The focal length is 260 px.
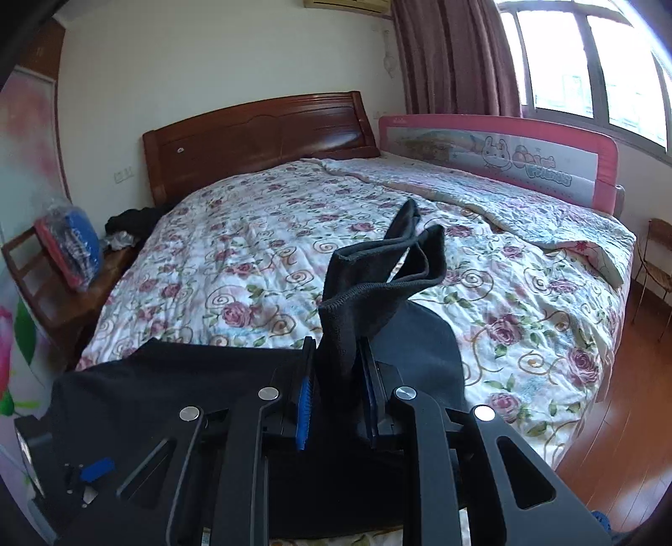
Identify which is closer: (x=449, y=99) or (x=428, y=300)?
(x=428, y=300)

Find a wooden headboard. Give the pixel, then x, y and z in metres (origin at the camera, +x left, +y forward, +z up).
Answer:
(261, 130), at (0.557, 1.632, 1.113)

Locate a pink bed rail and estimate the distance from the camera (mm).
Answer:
(504, 156), 1045 mm

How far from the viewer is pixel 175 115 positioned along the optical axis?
1324 millimetres

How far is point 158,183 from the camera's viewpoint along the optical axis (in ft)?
4.577

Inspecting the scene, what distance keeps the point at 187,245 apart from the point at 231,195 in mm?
548

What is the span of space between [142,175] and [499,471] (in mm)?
2150

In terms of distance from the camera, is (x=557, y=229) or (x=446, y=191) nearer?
(x=557, y=229)

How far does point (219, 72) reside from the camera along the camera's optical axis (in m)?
1.316

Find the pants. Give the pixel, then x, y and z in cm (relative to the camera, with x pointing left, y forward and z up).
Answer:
(177,370), at (22.2, 29.8, -12.4)

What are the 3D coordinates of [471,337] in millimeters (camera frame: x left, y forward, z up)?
(-180, 306, -74)

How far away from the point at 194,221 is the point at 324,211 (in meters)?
0.633

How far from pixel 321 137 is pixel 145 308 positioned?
6.071 ft

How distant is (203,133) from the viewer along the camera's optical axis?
1.454 meters

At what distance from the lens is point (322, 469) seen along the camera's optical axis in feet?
0.616

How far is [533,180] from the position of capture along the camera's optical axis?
3.113 feet

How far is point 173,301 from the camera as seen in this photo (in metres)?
0.489

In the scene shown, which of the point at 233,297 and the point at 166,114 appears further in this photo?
the point at 166,114

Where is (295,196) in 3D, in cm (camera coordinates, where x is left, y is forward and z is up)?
(17.1, 103.8, 35.4)

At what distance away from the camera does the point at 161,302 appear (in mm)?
494
